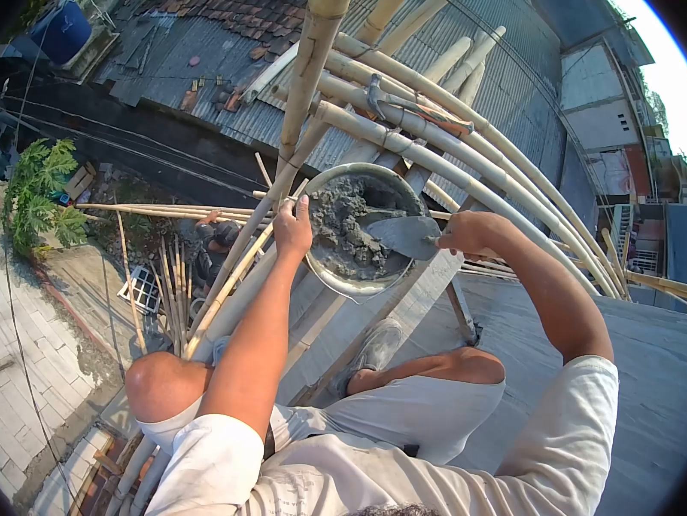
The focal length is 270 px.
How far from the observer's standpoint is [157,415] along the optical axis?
0.20 metres

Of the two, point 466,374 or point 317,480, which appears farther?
point 466,374

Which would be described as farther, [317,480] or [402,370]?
[402,370]

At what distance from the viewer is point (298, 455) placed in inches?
11.09

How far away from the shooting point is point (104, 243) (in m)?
4.20

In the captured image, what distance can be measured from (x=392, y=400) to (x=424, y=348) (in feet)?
2.60

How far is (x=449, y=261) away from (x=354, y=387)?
467mm

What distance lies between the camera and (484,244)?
1.117 ft

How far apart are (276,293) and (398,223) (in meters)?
0.28

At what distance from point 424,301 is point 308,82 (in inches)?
25.96

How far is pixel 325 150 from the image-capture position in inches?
144.53

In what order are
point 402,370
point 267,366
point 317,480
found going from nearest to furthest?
point 317,480 < point 267,366 < point 402,370

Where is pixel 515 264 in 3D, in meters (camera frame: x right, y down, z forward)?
(0.234, 0.008, 0.303)

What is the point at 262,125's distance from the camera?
10.934 ft

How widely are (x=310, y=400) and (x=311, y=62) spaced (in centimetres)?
83.6

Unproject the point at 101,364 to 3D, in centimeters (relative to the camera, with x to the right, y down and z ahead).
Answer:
(-282.4, 123.6, 190.9)

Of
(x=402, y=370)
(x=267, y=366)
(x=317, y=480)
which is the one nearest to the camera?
(x=317, y=480)

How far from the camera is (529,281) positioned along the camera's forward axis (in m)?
0.29

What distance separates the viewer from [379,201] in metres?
0.56

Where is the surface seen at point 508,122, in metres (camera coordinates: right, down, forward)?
(3.900, -3.192, 4.715)

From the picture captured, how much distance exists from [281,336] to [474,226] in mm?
316

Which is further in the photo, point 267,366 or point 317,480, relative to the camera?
point 267,366

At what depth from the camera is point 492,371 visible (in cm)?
31.4
